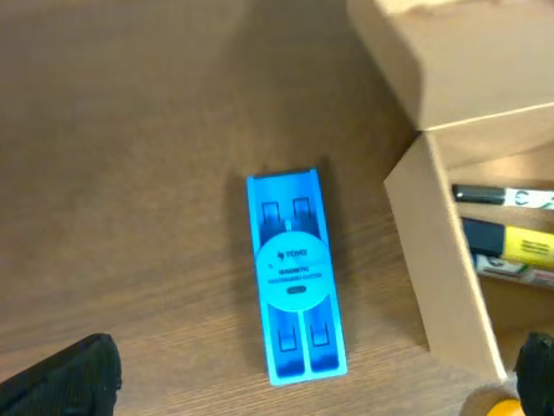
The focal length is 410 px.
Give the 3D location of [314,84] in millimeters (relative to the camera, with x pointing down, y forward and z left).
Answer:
(-99, 324, -31)

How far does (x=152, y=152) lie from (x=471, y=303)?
0.24 metres

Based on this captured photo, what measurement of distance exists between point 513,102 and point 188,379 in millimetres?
271

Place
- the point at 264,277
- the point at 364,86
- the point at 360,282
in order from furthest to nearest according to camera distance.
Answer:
the point at 364,86 → the point at 360,282 → the point at 264,277

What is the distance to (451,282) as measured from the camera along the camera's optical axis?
216 millimetres

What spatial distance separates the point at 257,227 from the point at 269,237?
0.040ft

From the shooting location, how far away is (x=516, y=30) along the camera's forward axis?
0.839ft

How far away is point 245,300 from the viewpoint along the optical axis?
0.964 feet

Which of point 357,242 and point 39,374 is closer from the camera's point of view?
point 39,374

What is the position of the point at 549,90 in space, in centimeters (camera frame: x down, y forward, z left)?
(-6.6, 21.1, -15.3)

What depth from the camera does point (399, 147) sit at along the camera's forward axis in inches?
12.22

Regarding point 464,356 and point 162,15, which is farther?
point 162,15

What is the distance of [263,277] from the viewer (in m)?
0.27

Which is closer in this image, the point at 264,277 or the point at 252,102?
the point at 264,277

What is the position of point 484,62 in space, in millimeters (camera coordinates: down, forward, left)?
(-90, 237, -128)

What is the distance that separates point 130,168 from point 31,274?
0.329 feet

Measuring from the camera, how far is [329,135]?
315 millimetres

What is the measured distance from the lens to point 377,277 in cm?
29.2

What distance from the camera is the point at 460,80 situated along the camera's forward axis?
22.8 centimetres

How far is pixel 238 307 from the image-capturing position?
293 millimetres

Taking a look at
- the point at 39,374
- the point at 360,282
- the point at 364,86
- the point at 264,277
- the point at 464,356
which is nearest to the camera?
the point at 39,374

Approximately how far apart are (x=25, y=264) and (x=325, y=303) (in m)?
0.21

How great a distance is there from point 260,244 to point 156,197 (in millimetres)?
90
